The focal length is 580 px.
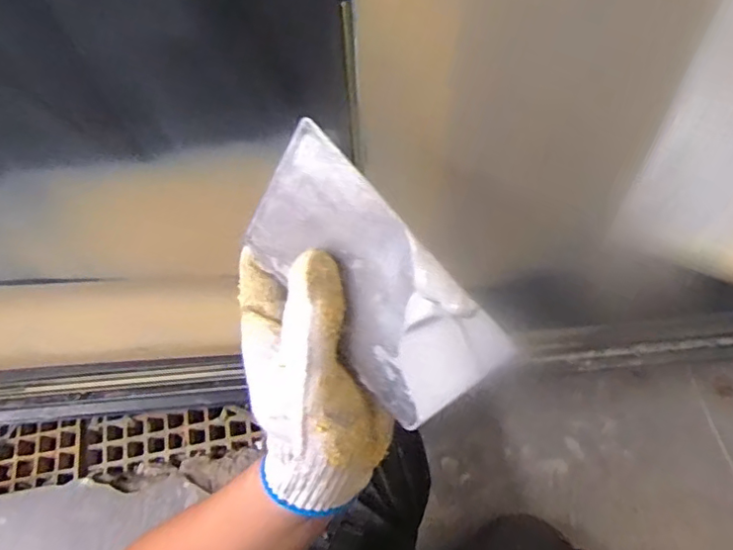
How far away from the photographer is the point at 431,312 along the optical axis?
0.26 m

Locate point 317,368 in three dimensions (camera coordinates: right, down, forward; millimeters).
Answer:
(-23, 45, 279)

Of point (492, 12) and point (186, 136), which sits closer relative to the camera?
point (492, 12)

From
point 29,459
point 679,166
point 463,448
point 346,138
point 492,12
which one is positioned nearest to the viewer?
point 679,166

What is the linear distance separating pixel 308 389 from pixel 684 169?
0.599ft

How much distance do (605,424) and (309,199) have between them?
90.1cm

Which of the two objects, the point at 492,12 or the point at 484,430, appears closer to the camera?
the point at 492,12

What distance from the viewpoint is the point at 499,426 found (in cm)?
103.0

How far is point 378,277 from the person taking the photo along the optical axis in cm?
27.3

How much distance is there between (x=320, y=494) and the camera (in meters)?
0.32

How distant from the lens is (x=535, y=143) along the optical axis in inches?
12.96

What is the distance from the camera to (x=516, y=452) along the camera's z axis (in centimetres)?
101.2

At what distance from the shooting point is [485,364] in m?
0.26

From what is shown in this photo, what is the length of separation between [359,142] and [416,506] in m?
0.61

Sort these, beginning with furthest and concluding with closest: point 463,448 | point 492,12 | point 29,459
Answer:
1. point 29,459
2. point 463,448
3. point 492,12

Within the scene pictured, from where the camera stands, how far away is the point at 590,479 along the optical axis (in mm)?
976

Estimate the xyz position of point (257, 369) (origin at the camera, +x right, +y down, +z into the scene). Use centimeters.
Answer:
(-5.7, 4.9, 30.2)

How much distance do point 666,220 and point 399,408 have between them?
0.480 ft

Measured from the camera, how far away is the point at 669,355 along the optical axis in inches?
30.94

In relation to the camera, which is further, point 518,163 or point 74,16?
point 518,163

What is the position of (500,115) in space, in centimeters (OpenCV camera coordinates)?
(7.3, -8.7, 31.9)

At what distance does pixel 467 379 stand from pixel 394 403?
0.04m

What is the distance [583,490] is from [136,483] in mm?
814
